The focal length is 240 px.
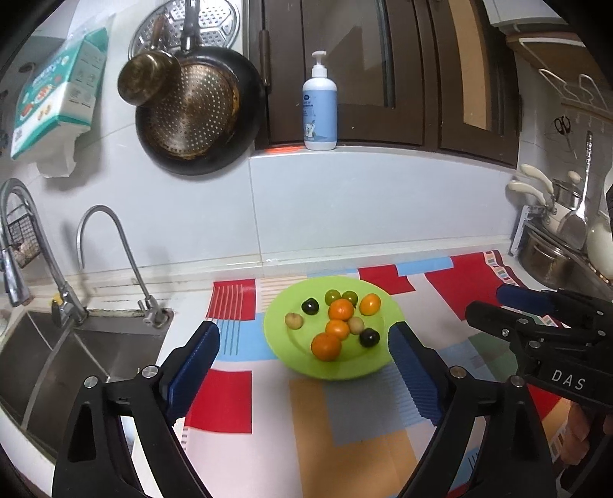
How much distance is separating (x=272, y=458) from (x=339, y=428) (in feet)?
0.277

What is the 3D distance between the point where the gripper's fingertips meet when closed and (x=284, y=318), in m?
0.230

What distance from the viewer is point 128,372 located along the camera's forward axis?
0.937 ft

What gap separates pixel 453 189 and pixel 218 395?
56.9 centimetres

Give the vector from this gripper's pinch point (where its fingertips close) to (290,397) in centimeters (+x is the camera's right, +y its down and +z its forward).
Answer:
(-1.6, 13.7, 12.8)

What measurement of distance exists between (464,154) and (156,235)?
72.7cm

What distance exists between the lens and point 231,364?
0.985ft

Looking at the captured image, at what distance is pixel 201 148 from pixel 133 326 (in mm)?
370

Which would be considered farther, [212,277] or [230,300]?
[212,277]

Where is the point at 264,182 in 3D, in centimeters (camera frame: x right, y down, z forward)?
(-6.7, -13.2, 38.1)

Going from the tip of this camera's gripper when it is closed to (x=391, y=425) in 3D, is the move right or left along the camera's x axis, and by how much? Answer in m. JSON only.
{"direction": "right", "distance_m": 0.104}

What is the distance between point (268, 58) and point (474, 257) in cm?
63.8

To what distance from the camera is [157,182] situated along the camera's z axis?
1.146ft

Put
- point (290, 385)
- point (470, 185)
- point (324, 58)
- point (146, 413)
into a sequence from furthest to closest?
point (470, 185) → point (324, 58) → point (290, 385) → point (146, 413)

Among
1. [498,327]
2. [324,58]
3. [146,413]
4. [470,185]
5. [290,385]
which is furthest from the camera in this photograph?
[470,185]

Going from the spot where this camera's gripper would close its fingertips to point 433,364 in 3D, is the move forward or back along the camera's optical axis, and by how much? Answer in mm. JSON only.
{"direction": "back", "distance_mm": 55}

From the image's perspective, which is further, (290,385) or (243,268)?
(243,268)

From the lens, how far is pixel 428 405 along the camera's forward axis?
6.5 cm

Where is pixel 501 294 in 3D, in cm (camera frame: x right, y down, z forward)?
(16.8, 3.0, 14.6)

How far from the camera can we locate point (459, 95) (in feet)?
1.184

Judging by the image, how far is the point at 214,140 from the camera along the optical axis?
29.6cm

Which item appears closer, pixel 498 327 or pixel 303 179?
pixel 498 327

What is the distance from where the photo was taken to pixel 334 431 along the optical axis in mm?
214

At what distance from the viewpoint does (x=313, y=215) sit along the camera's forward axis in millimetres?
422

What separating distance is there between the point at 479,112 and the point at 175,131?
676mm

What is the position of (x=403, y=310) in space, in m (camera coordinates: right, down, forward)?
(0.175, 0.088, 0.382)

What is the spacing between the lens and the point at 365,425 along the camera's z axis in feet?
0.711
